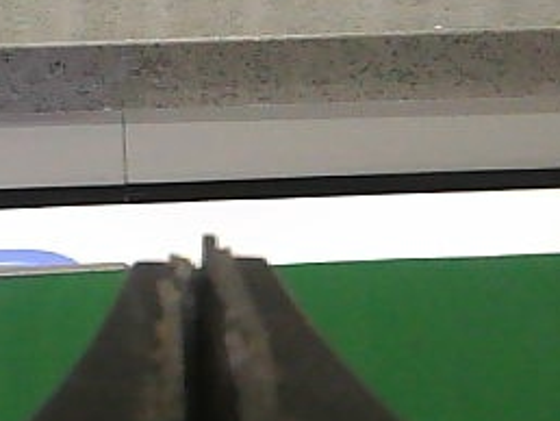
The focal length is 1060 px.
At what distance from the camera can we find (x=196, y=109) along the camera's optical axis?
1.897ft

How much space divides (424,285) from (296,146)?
0.220 meters

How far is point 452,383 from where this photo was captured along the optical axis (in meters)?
0.344

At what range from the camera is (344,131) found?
59.6cm

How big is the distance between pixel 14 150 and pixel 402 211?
21.7cm

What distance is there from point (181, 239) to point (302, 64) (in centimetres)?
11.4

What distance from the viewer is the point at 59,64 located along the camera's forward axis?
0.554 metres

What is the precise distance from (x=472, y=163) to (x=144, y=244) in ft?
0.635

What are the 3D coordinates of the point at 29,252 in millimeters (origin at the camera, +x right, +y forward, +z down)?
(-114, 483, 20)

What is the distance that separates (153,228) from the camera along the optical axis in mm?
573

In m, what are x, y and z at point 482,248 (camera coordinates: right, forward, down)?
(0.102, 0.557, 0.018)

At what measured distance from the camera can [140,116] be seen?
577 mm

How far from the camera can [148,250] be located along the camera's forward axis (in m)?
0.552

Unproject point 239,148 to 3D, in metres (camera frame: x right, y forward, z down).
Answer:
(-0.022, 0.596, -0.034)

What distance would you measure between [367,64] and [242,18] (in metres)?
0.076

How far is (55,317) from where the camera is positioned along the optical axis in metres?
0.369

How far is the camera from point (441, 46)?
56.9 centimetres

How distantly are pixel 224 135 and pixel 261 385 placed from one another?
1.659 feet
